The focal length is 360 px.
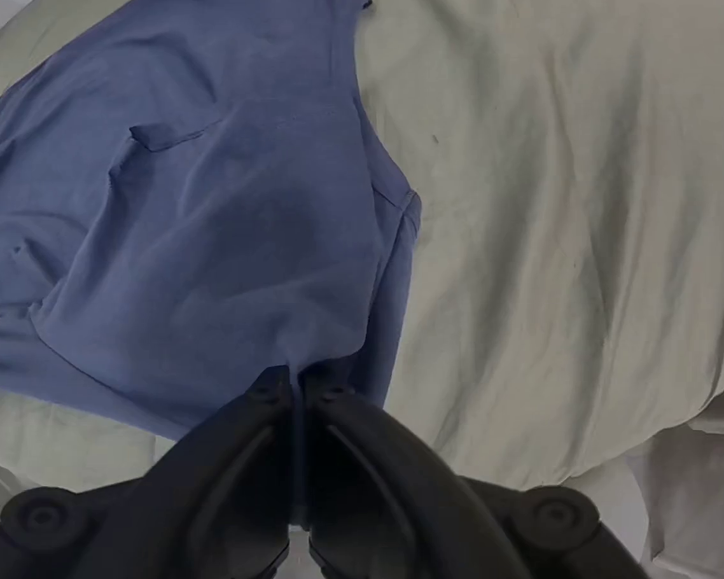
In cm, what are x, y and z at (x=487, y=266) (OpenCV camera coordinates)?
(6.2, -0.9, 17.4)

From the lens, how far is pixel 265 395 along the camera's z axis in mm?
93

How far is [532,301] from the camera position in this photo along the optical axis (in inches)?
6.57

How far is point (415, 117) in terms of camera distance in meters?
0.20

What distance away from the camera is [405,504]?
6.1 cm

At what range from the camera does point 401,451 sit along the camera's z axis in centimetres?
7.4

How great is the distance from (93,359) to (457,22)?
0.34 meters

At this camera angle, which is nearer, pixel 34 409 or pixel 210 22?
pixel 34 409

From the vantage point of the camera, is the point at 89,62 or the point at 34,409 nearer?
the point at 34,409

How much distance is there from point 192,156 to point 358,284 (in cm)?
14.8

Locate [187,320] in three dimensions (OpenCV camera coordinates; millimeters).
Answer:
(-94, 20, 182)

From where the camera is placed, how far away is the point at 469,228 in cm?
17.9

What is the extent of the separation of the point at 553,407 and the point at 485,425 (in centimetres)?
3.4

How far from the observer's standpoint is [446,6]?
8.59 inches

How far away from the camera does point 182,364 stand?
6.97 inches

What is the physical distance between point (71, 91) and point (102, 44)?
0.234 feet

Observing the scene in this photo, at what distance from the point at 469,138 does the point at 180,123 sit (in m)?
0.20

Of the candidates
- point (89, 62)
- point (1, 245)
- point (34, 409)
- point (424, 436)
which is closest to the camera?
point (424, 436)

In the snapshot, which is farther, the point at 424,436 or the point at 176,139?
the point at 176,139

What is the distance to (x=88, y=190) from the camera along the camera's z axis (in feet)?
0.73

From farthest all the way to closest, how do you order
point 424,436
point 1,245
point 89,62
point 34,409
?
point 89,62 > point 1,245 > point 34,409 > point 424,436

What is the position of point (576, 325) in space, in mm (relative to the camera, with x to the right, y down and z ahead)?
(106, 21, 161)

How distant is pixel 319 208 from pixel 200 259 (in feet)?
0.24
